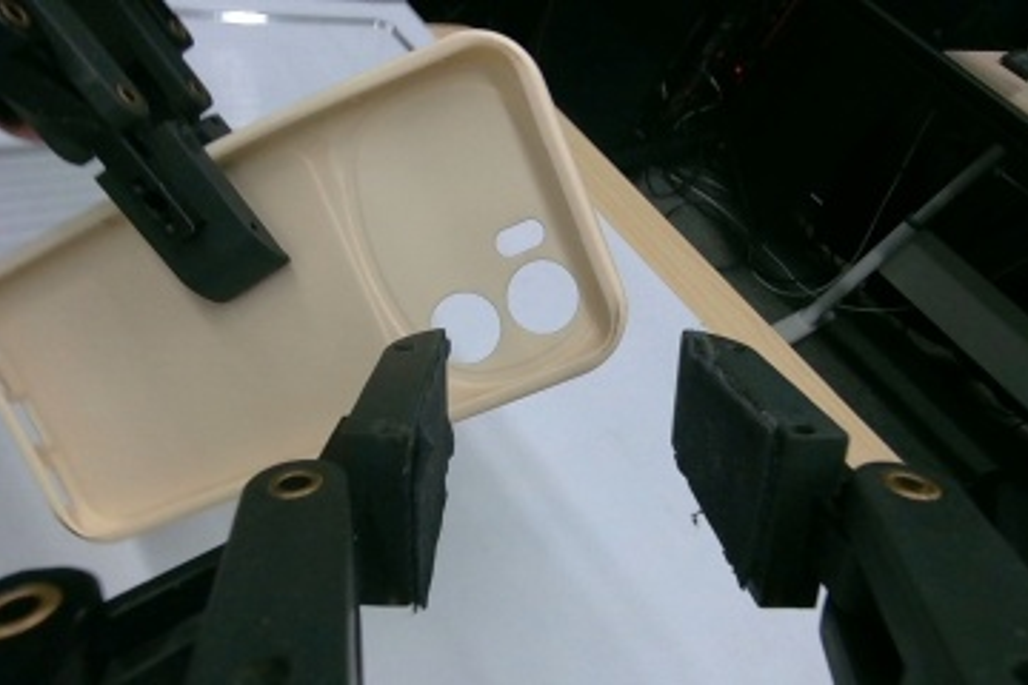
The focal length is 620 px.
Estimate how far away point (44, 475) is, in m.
0.17
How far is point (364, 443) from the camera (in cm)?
7.0
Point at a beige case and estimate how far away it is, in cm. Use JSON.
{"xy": [164, 392], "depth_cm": 16.7}
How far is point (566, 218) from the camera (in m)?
0.15
